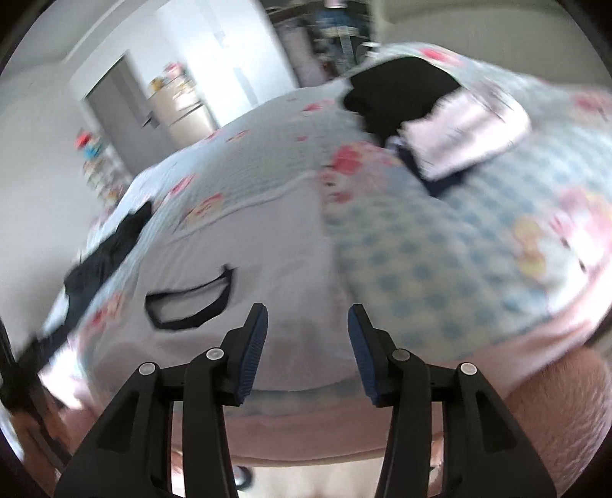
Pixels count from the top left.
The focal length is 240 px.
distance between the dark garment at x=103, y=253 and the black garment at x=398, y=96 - 827 mm.
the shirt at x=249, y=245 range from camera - 323 mm.
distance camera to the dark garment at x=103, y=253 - 496 mm.
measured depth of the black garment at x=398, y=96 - 346 mm.
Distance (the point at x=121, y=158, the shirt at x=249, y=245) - 3335 mm.
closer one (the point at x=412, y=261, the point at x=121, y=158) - The point at x=412, y=261.
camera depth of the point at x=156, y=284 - 354 mm.
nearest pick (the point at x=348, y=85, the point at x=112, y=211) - The point at x=348, y=85.
